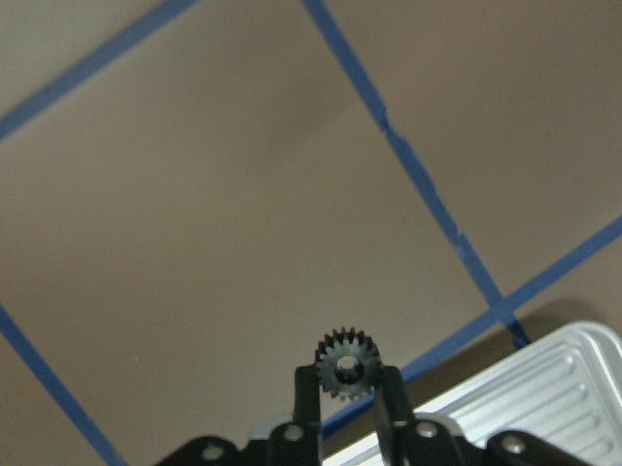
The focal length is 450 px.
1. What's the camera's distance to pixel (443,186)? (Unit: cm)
Roughly 25.9 centimetres.
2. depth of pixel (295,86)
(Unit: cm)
Its depth is about 24.9 centimetres.
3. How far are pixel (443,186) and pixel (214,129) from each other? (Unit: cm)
The distance is about 13.3 centimetres.
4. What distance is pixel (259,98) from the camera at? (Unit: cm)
Estimated at 24.9 centimetres.
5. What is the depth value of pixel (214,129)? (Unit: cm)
Roughly 25.0 centimetres from the viewpoint.
